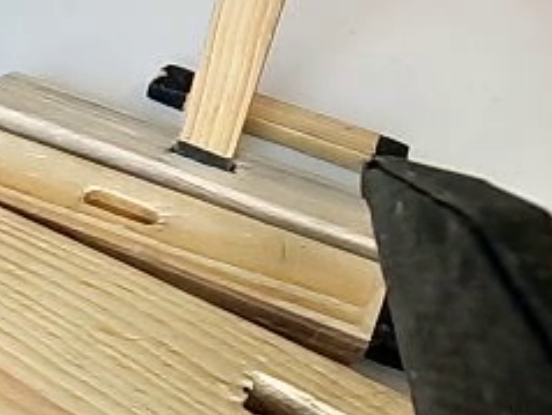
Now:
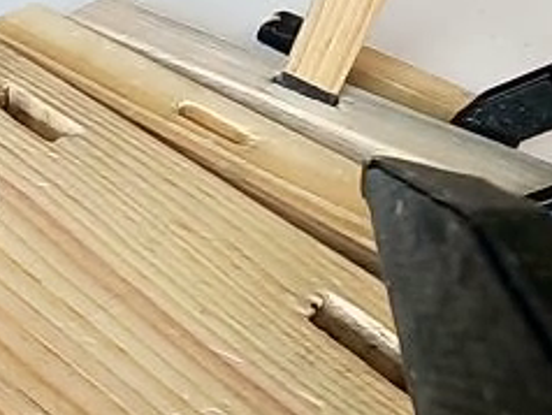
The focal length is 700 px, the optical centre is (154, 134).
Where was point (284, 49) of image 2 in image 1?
[175, 107]
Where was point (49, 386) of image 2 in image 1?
out of view
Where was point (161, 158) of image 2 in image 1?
[73, 256]
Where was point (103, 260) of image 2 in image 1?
[33, 388]
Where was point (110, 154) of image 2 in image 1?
[21, 262]
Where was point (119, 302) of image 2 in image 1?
out of view
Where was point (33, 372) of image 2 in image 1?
out of view
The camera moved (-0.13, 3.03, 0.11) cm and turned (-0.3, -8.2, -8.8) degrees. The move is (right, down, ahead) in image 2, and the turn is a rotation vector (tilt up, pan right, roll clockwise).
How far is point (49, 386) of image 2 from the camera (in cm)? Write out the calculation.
Same point in image 1: out of view, so can't triangulate
Depth by eye ~ 16.3 cm
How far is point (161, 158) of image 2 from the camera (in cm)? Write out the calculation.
Same point in image 1: (73, 256)
Lens distortion: small
Corrected for the turn = (73, 256) rotated by (0.3, 8.2, 8.8) degrees = (156, 245)
Shift in y = 245 - 158 = 87 px
Pixels from centre = 245 - 134 = 111 px
Depth = (focal length * move down - pixels from centre * move ahead) / shift = (700 * 3.03 - 111 * 0.11) / 87 = (2121 - 12.21) / 87 = 2108.79 / 87 = 24.2 cm
